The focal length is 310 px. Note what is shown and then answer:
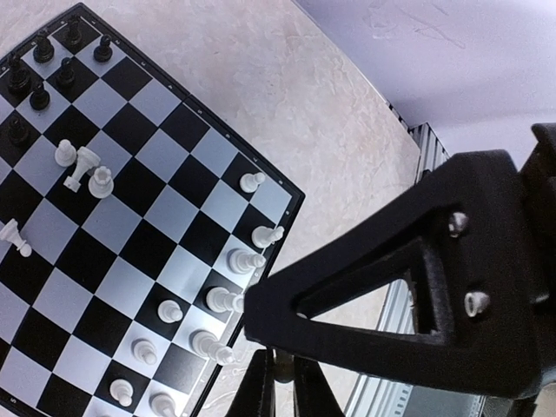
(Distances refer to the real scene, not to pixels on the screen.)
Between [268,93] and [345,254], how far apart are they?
0.890ft

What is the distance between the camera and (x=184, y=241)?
215 millimetres

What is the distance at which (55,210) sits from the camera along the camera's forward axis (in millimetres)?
163

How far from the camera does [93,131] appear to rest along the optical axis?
0.186 meters

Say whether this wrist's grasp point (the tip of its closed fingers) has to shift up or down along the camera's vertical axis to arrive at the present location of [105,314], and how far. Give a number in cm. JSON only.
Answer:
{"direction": "down", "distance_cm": 1.9}

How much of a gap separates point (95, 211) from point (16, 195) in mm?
58

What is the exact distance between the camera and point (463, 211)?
6.6cm

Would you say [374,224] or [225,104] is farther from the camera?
[225,104]

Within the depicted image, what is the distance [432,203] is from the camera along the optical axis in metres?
0.069

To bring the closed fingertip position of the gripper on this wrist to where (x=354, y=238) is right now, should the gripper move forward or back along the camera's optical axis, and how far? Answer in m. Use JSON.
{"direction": "back", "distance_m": 0.017}

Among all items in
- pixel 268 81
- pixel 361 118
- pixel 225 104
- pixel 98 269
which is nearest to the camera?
pixel 98 269

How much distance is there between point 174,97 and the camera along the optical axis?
0.229 meters

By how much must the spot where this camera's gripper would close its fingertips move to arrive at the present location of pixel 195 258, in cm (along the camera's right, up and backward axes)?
(-6.2, 1.5, -12.3)

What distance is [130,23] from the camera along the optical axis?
22.9 centimetres

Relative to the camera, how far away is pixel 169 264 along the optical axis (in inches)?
8.06

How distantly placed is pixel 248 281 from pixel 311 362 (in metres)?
0.164

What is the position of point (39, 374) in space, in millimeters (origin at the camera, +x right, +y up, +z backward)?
(-154, -106, -134)

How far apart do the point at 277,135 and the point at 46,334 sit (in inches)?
10.51

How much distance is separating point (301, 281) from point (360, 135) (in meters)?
0.349

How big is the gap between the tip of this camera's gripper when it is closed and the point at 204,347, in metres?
0.125

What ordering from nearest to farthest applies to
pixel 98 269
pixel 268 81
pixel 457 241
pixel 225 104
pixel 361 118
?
pixel 457 241, pixel 98 269, pixel 225 104, pixel 268 81, pixel 361 118

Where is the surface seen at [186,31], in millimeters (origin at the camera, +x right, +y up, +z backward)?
(-93, 178, -264)

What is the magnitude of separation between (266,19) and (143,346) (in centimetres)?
37.1

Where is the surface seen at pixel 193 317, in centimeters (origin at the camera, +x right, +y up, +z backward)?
(-6.2, -7.8, -20.7)

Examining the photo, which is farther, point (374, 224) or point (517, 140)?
point (517, 140)

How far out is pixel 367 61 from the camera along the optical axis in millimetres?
490
